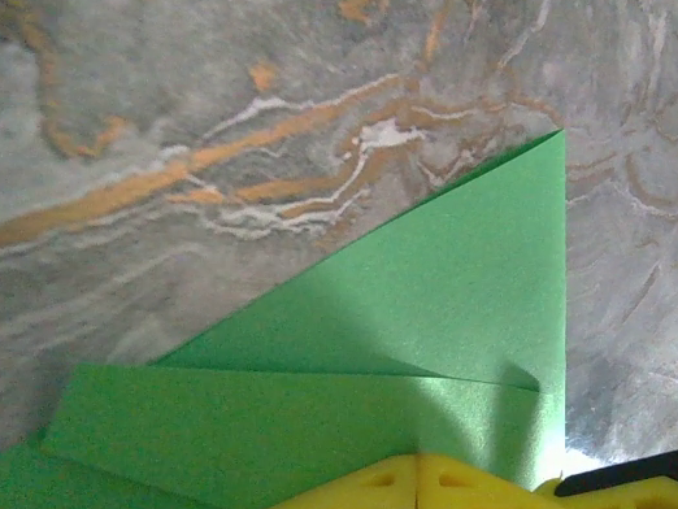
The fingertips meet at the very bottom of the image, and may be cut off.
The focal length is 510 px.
Q: how much left or right till im lined up with the green paper at (438,304)
Give it in centimeters.
A: 0.4 cm right.
Q: Along the gripper's pointing direction, how far is the fingertip plane from the green paper at (438,304) in centimeters?
A: 0.7 cm.
Q: From the end effector's own viewpoint, up or down to point at the green paper at (438,304)?
A: Up.
